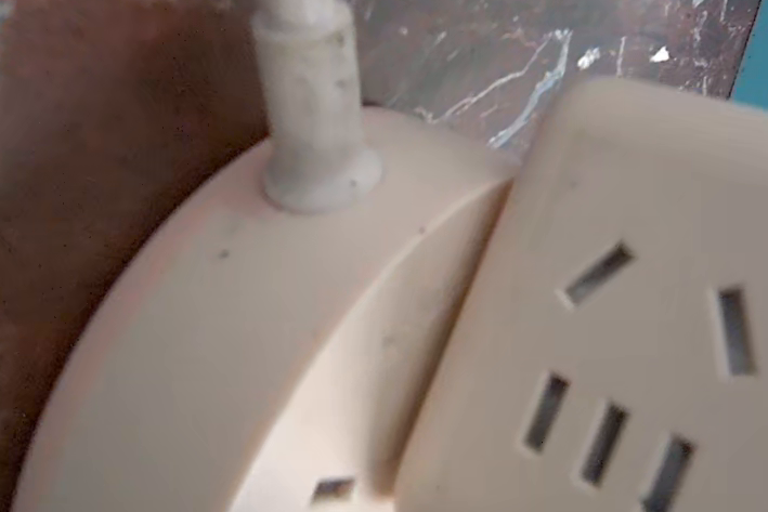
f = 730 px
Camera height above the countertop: 68 millimeters.
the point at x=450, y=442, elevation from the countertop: 37 millimeters.
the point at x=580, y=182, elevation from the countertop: 39 millimeters.
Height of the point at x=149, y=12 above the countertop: 0 millimeters.
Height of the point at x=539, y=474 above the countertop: 47 millimeters.
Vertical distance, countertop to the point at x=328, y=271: 24 millimeters.
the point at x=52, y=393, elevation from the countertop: 0 millimeters.
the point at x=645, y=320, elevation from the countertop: 51 millimeters.
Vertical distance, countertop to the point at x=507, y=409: 42 millimeters.
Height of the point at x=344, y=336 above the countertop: 29 millimeters.
